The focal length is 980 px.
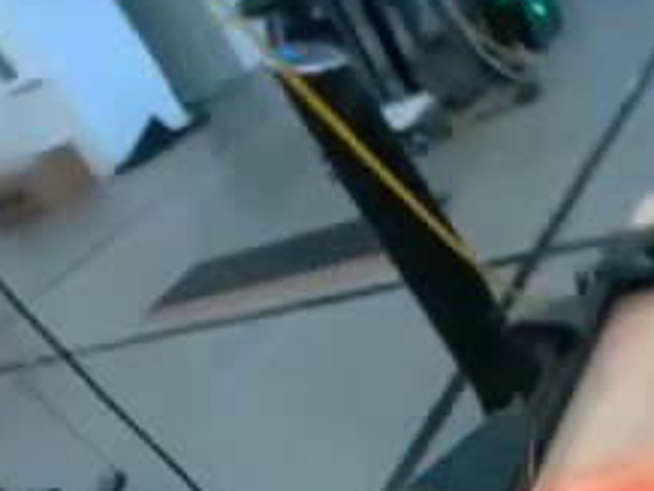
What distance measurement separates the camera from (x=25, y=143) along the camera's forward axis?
673.9cm

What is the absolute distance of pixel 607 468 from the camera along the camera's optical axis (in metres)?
0.617

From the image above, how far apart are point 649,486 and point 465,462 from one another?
1.761 feet

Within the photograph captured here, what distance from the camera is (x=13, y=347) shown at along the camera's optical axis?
5.091 m

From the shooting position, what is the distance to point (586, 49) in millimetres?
4933

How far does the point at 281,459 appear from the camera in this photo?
2.837 m

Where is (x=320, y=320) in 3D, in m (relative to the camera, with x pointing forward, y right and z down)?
(3.603, -0.007, 0.272)

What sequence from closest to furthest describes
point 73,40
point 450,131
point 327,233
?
point 327,233 < point 450,131 < point 73,40

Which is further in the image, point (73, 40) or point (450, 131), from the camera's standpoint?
point (73, 40)

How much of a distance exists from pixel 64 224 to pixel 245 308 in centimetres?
311.3

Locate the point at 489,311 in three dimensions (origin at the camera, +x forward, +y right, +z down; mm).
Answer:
(1842, 310, 125)

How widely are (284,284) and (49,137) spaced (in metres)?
3.209

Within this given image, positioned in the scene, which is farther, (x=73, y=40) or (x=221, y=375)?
(x=73, y=40)

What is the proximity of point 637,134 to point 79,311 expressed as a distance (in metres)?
2.961

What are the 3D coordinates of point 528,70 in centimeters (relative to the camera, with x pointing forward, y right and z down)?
(501.2, 104.5, -90.8)

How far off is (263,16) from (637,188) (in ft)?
8.063

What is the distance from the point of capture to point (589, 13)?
5444mm

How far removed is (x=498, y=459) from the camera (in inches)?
3.44

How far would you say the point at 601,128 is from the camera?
12.652 ft

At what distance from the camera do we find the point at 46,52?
6705 millimetres

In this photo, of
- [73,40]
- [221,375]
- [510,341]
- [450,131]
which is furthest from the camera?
[73,40]

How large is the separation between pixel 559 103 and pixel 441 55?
1110 mm
